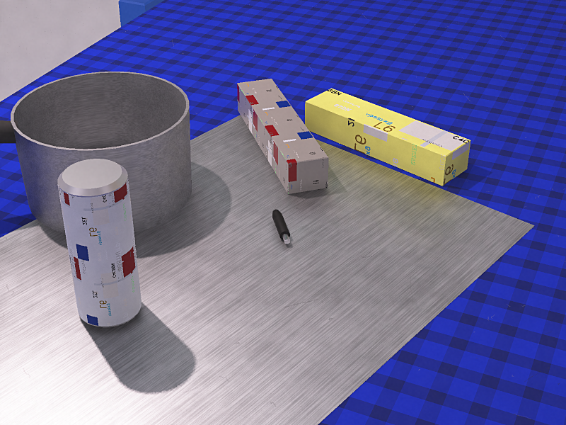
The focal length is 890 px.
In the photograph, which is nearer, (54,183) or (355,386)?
(355,386)

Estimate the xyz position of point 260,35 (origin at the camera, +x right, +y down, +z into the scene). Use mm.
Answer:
(-33, -252, 1267)

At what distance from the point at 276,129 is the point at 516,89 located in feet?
1.16

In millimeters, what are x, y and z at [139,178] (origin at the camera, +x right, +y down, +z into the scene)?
(-132, -32, 819)

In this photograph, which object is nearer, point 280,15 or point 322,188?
point 322,188

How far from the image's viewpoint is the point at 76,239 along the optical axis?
26.93 inches

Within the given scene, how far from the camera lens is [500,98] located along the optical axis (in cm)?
109.7

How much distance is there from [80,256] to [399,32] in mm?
728

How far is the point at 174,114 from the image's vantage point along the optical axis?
91.9cm

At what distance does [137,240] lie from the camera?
0.84 metres

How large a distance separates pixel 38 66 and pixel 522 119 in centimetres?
192.6

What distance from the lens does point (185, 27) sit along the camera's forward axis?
129.1 centimetres

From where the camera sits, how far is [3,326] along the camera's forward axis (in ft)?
2.41

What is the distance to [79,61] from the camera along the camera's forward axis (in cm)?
118.6

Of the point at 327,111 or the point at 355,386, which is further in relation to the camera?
the point at 327,111

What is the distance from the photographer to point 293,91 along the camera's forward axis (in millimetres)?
1112

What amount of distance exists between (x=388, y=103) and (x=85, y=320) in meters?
0.51
